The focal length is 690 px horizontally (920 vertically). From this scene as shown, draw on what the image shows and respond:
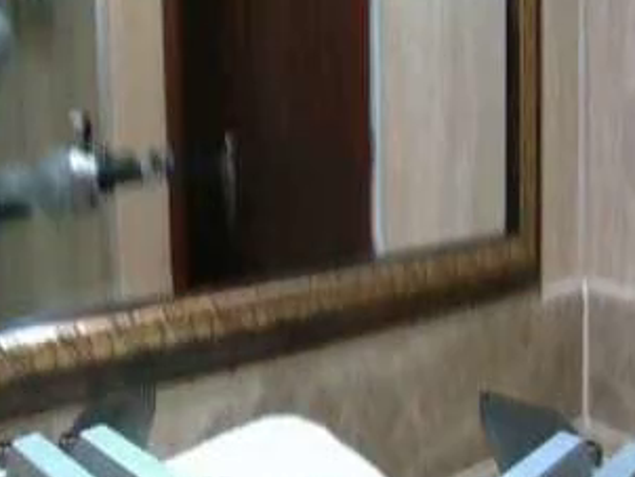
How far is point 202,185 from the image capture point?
62.07 inches

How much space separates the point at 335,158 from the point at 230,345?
721 millimetres

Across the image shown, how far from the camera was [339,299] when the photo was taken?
0.566 meters

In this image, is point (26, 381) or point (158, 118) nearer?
point (26, 381)

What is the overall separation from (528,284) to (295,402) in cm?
28.4

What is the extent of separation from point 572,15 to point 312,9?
63.1cm

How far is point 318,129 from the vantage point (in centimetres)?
130.6

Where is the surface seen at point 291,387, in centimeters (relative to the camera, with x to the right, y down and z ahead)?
(-2.3, 8.8, 55.3)

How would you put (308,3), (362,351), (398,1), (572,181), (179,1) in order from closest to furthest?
(362,351), (572,181), (398,1), (308,3), (179,1)

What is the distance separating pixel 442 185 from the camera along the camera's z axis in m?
0.942

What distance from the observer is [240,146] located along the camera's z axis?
1551 mm

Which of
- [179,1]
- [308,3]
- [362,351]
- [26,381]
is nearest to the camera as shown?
[26,381]

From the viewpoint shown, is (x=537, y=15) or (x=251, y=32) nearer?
(x=537, y=15)

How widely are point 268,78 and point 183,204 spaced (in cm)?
30.3

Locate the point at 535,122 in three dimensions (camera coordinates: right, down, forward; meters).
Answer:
(0.212, -0.087, 0.681)

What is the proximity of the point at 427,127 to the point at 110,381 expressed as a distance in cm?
60.3

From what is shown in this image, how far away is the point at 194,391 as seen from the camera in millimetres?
507

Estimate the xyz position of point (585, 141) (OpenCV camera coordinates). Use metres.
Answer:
(0.293, -0.081, 0.765)

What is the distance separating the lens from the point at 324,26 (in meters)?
1.268

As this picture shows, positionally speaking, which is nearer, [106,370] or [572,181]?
[106,370]

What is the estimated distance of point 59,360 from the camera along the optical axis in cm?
44.6

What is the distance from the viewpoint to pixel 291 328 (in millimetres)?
546

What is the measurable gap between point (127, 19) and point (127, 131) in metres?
0.221
